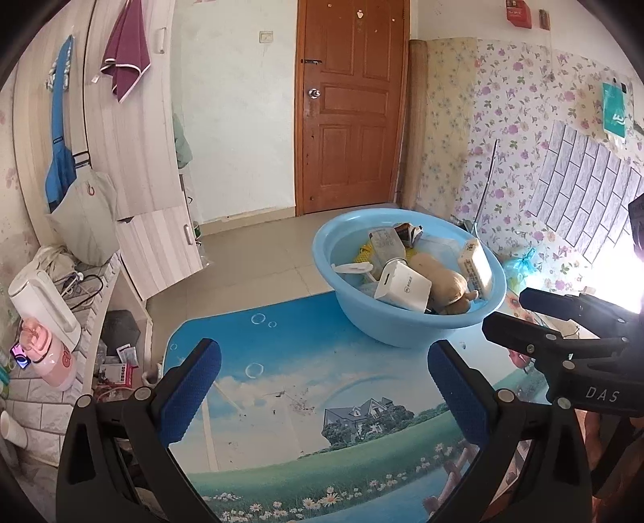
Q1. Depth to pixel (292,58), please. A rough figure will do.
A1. Approximately 1.1 meters.

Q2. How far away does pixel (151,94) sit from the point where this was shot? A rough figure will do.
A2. I'd estimate 0.5 meters.

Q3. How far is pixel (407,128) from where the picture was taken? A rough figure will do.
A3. 1.6 meters, roughly.

